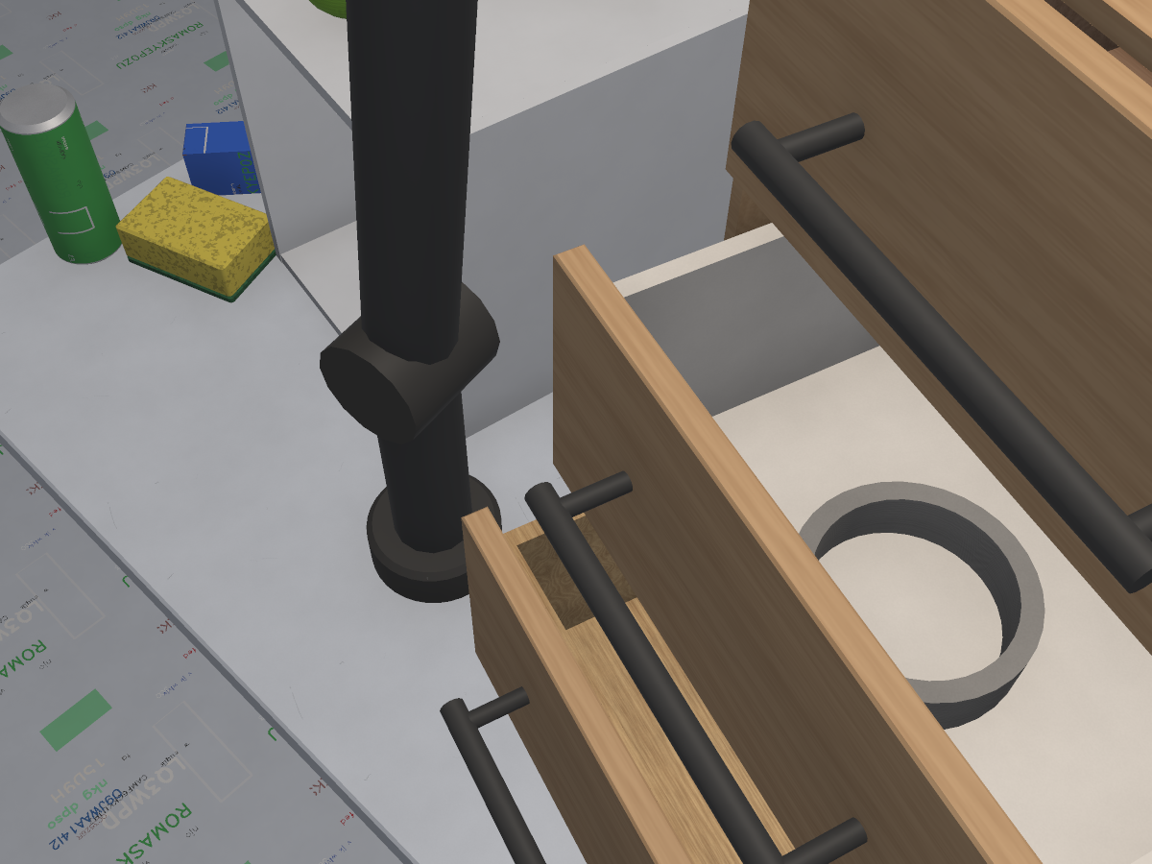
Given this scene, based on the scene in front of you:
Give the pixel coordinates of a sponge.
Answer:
(198, 239)

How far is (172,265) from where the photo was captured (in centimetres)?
93.7

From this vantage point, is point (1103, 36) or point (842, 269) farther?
point (1103, 36)

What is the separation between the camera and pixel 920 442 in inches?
20.85

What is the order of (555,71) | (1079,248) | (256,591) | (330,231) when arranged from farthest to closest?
(330,231) > (256,591) > (555,71) > (1079,248)

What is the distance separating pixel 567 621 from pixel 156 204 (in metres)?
0.53

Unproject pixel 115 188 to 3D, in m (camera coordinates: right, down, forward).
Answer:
(-0.723, -0.382, 1.976)

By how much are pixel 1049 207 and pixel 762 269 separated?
7.08 inches

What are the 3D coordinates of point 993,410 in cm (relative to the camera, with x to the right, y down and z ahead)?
(9.6, -0.5, 29.0)

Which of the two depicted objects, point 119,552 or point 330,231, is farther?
point 330,231

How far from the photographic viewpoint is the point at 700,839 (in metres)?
0.56

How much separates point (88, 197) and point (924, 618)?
0.70m

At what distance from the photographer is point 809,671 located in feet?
1.18

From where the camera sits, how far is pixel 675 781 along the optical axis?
576 millimetres

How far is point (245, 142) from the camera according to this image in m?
0.98

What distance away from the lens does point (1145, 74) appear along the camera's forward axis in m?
0.47

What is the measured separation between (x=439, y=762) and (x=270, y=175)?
436 mm

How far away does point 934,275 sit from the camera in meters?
0.35
